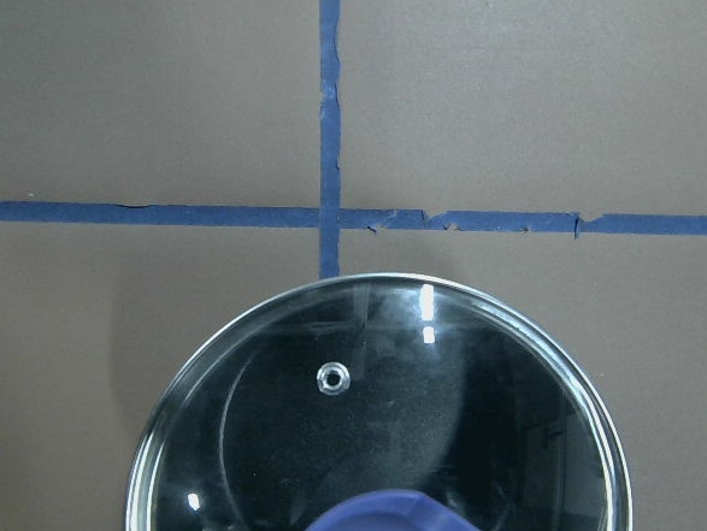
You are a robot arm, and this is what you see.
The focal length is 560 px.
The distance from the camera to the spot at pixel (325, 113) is 11.0 inches.
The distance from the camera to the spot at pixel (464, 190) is 11.1 inches.
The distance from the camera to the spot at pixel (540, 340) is 9.0 inches.
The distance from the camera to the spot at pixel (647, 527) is 11.3 inches.
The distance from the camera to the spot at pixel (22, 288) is 10.9 inches.
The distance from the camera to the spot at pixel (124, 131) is 10.9 inches.
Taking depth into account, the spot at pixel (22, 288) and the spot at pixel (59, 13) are 5.3 inches apart.
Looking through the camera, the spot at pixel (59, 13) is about 10.9 inches away.
